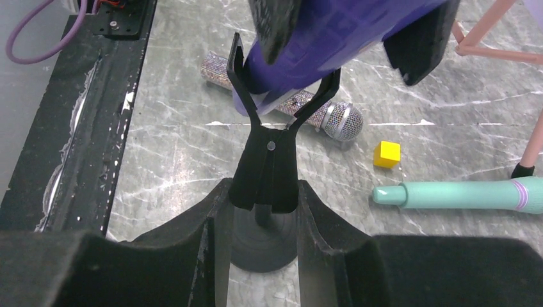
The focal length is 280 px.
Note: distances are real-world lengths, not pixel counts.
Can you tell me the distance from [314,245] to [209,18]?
48.7 cm

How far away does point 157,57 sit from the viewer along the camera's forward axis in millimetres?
427

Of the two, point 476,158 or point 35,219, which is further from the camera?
point 476,158

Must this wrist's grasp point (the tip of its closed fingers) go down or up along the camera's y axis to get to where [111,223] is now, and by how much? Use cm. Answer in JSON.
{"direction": "down", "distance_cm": 6.3}

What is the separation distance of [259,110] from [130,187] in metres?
0.268

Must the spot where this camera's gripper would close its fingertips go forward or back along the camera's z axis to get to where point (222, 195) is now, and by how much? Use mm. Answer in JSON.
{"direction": "back", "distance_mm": 32}

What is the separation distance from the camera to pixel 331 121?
0.349 metres

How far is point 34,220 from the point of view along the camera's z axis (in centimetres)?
30.7

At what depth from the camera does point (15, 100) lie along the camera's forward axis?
1.219 ft

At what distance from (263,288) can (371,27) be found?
294 millimetres

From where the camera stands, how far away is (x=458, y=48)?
1.380 ft

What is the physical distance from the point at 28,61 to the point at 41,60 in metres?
0.016

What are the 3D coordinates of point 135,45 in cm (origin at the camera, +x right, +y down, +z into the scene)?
(-22.2, -16.8, 43.3)

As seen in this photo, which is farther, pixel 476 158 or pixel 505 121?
pixel 505 121

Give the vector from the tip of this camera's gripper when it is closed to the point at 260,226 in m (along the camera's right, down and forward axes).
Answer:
(-0.013, 0.066, 0.167)

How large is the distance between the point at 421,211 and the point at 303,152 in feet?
0.542

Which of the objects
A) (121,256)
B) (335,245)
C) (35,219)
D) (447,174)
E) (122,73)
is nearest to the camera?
(121,256)

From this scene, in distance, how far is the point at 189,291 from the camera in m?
0.069

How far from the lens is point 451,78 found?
0.448 meters

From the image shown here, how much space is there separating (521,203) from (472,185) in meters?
0.058

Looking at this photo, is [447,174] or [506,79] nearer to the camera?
[447,174]

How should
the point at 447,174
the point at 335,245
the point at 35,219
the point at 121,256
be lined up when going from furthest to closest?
the point at 447,174 → the point at 35,219 → the point at 335,245 → the point at 121,256

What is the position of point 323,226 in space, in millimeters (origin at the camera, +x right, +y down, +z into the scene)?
(14, 22, 84)

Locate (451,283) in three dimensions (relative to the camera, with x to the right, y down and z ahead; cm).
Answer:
(1.9, 1.4, 3.0)

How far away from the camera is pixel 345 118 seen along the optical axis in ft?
1.118

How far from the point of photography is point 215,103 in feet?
1.299

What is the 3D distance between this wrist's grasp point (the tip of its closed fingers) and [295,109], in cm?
22.9
